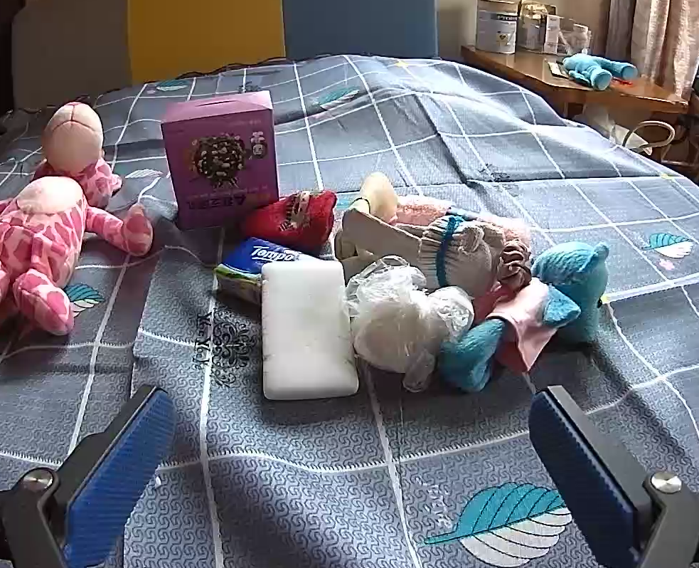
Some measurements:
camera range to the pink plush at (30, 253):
28.6 cm
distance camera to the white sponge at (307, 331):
27.3 cm
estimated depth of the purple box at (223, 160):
37.4 cm
